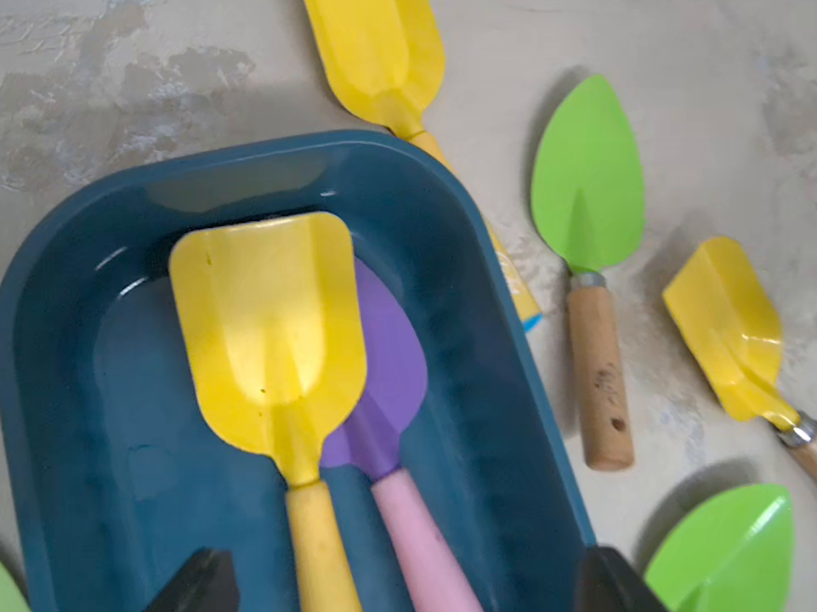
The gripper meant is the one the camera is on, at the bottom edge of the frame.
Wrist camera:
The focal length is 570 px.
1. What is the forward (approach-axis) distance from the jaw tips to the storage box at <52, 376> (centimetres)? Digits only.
8.7
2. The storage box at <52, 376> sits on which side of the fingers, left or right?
left
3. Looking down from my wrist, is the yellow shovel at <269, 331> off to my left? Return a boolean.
True
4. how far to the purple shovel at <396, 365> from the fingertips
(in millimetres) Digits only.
151
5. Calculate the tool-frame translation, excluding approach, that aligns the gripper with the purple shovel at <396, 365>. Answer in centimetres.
0.5 to the left and 6.4 down
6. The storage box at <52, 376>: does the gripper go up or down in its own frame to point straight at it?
down
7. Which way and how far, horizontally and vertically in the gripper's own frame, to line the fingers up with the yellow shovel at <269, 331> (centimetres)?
5.6 to the left and 4.2 down
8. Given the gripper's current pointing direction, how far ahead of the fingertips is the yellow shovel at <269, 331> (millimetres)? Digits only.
128
